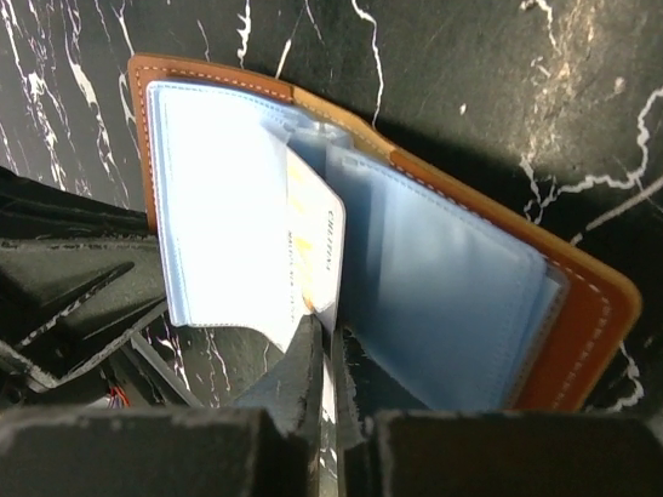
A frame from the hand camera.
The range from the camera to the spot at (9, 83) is 0.338 m.
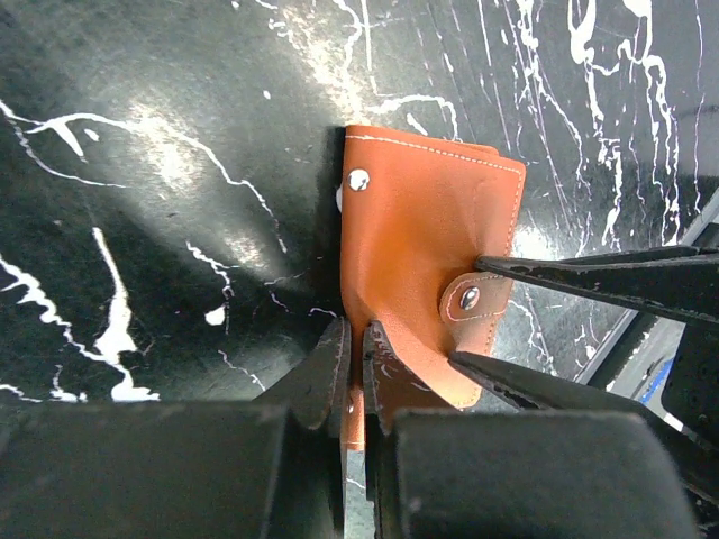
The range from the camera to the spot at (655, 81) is 0.231 m.
